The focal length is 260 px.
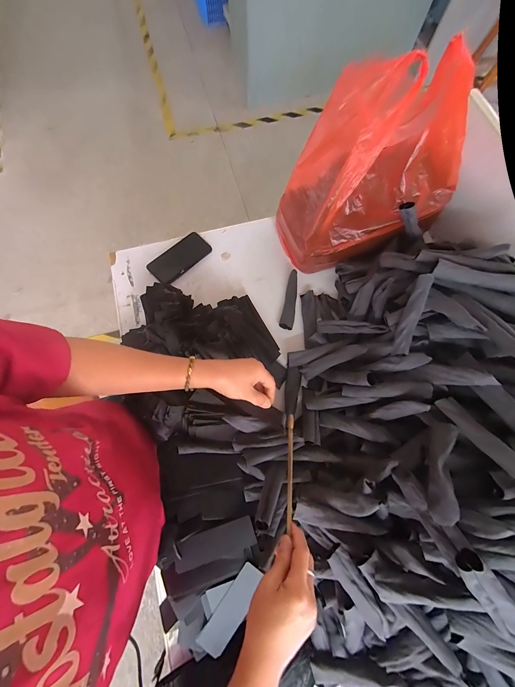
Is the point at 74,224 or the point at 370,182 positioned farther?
the point at 74,224

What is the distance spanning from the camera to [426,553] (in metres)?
0.354

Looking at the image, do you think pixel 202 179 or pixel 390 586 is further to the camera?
pixel 202 179

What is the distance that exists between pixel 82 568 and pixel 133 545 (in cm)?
9.3

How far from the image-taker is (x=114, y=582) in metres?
0.253

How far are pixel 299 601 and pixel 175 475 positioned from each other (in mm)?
330

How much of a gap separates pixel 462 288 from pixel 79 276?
1807 mm

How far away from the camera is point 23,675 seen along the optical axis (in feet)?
0.533

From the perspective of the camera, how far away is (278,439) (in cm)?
52.2

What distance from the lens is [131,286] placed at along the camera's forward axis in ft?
2.253

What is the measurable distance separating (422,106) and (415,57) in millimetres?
185

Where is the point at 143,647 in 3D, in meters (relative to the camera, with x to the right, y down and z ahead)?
(-0.440, 1.177, 1.027)

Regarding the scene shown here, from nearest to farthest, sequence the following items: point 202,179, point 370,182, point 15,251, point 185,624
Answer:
point 185,624
point 370,182
point 15,251
point 202,179

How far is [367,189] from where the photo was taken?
58.2 cm

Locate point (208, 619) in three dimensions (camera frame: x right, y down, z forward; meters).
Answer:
(-0.084, 0.476, 0.456)

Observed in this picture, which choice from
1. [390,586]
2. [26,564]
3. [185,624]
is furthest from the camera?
[185,624]

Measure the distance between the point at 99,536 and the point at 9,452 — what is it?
11.6cm

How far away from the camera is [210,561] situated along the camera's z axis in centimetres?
47.4

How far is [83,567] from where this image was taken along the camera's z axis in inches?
8.74

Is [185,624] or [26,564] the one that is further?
[185,624]

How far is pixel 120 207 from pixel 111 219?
11.2 cm

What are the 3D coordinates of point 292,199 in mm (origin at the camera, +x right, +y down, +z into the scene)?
(82, -341, 626)

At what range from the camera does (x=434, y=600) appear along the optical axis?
348 millimetres
